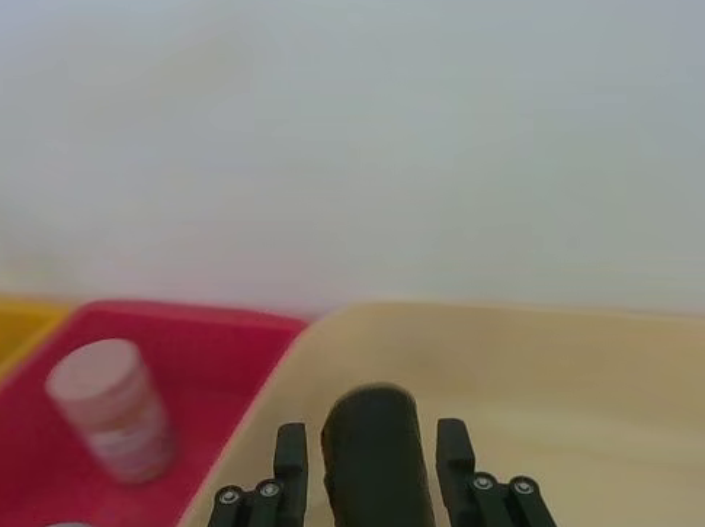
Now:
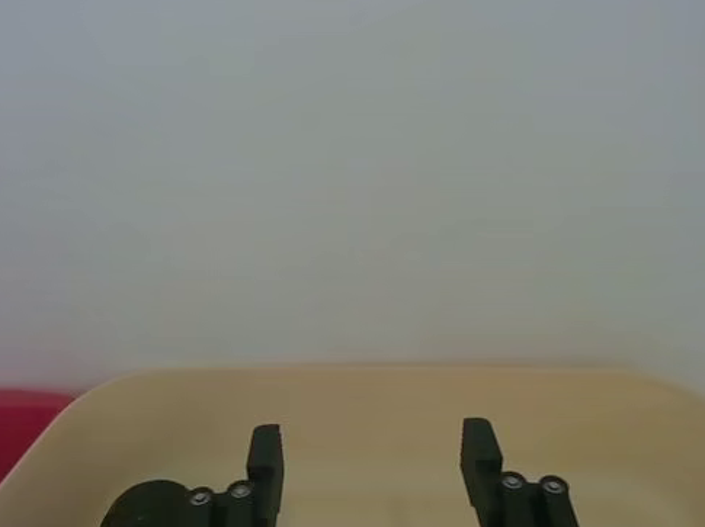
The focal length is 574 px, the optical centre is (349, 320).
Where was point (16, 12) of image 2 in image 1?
out of view
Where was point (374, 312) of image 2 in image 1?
[643, 254]
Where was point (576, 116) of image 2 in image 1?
out of view
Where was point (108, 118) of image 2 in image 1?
[388, 30]
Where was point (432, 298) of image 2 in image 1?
out of view
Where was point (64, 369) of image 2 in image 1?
[292, 294]
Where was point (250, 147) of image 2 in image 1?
[544, 61]
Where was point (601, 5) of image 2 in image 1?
out of view
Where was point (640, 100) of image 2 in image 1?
out of view
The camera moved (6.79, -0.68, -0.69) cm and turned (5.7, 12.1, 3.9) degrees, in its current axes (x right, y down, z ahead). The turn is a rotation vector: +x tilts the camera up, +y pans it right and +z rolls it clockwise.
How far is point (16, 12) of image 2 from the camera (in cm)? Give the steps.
In image 1: out of view, so can't triangulate
Depth by eye ≈ 24.1 cm
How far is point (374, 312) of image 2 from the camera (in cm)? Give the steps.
In image 1: (643, 254)
Lens distortion: small
Without the rotation = (643, 254) rotated by (-5.7, -12.1, -3.9) degrees = (499, 300)
Disparity in x = 499 - 374 = 125 px
Pixels from centre = 499 - 349 = 150 px
Depth = (focal length · move right - pixels from centre · move ahead) / disparity = (574 · 6.79 - 150 · (-0.69)) / 125 = (3897.46 - (-103.5)) / 125 = 4000.96 / 125 = 32.0 cm
